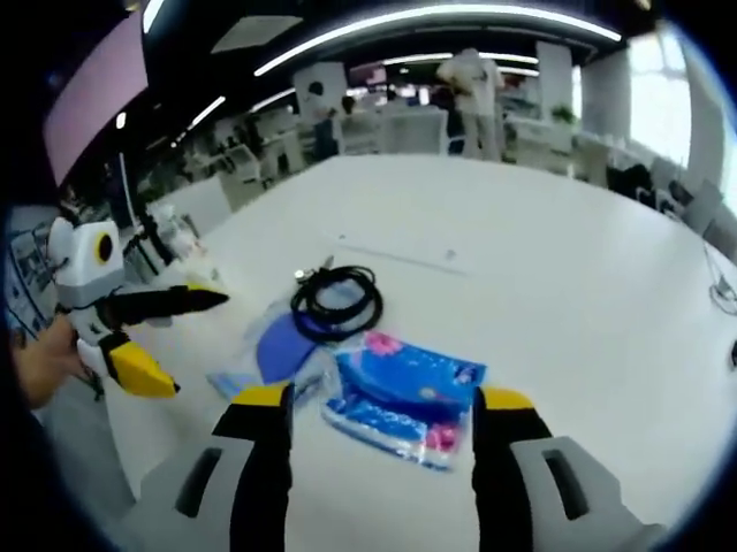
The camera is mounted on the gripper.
Which would the camera see as farther away: the spot at <551, 247> or the spot at <306, 191>? The spot at <306, 191>
When you look at this photo, can you tell me which of the two, the spot at <347, 237> or the spot at <382, 267>, is positioned farther away from the camera that took it? The spot at <347, 237>
What's the depth to the spot at <534, 270>? Round it. Write numbers in words. Thirty centimetres
what is distance of the spot at <310, 221> to the camera
Round it. Write numbers in words. Fifty-one centimetres
Please give distance of the spot at <534, 270> from the spot at <377, 269>. Round it. Write numbers in words. Twenty-three centimetres
How far into the scene is the spot at <377, 269>, counting from the camera? Round it. Write numbers in words. Thirty-six centimetres
